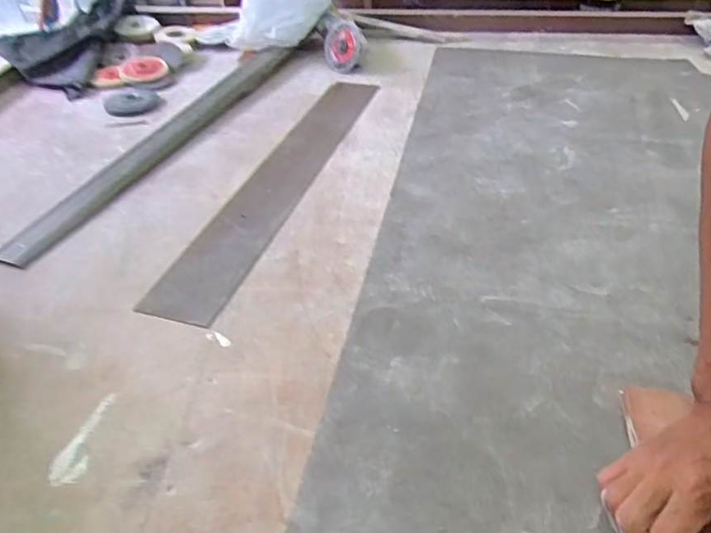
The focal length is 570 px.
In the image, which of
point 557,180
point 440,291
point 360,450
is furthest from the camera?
point 557,180

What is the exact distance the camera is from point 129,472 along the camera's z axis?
0.475m

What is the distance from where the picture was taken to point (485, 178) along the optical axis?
2.759ft

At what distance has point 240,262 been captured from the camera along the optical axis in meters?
0.693

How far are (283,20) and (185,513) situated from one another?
939 mm

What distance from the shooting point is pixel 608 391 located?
1.786ft

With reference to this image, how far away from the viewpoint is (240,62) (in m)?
1.128

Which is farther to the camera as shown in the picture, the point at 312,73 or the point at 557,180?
the point at 312,73

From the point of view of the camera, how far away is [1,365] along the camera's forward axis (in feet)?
1.859

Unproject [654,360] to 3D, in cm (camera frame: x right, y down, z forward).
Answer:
(30.2, 9.5, 57.4)

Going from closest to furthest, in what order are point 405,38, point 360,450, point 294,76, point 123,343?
point 360,450 → point 123,343 → point 294,76 → point 405,38

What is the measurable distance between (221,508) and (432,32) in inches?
45.09

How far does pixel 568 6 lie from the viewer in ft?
4.243

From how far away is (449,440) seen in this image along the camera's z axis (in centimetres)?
50.4

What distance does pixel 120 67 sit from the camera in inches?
42.31

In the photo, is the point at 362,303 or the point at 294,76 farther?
the point at 294,76

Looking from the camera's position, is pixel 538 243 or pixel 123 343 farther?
pixel 538 243

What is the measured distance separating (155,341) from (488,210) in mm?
465

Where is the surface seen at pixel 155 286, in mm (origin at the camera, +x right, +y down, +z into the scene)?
(-229, 22, 650)

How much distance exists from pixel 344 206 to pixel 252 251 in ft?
0.507

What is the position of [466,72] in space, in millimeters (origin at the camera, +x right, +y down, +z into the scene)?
(226, -396, 1159)

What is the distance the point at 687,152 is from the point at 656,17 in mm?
571

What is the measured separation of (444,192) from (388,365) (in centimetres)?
33.0
